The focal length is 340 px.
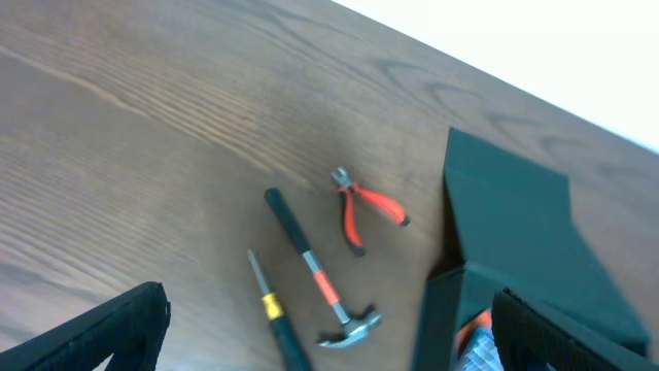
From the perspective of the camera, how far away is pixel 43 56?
0.390 m

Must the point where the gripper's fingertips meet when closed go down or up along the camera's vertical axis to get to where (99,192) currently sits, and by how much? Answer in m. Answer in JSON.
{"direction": "up", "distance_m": 0.028}

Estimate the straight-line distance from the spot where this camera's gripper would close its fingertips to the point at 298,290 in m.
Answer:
0.256

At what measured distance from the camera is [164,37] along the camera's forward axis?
0.443 metres

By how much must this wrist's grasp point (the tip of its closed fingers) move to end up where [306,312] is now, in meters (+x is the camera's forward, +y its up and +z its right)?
(0.236, -0.091, -0.025)

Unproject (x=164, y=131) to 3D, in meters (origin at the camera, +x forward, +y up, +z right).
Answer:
(0.382, 0.063, -0.193)

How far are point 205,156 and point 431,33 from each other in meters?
0.420

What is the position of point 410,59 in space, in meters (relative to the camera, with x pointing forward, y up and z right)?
(0.540, 0.206, 0.127)

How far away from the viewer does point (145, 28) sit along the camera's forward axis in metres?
0.443

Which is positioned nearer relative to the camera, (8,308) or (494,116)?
(8,308)

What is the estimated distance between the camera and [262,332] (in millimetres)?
314

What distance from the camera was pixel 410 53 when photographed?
1.798 feet

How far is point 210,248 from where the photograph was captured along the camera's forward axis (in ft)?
1.104

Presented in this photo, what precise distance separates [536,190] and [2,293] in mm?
611

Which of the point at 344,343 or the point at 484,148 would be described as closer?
the point at 344,343

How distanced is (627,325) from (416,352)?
0.200 m

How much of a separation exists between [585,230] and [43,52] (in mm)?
735

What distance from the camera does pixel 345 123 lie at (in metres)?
0.449

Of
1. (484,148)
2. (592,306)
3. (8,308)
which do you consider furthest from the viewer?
(484,148)

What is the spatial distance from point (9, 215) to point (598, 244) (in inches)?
27.13

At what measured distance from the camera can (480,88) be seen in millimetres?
550

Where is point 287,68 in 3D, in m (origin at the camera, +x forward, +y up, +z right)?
(0.469, 0.165, -0.062)

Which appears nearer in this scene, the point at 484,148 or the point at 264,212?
the point at 264,212

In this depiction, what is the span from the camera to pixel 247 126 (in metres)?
0.412

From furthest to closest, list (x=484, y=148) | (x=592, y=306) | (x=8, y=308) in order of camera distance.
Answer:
(x=484, y=148)
(x=592, y=306)
(x=8, y=308)

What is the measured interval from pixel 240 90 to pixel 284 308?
0.276 meters

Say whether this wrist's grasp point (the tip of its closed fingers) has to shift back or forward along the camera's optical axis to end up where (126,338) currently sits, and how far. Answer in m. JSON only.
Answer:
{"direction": "back", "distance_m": 0.018}
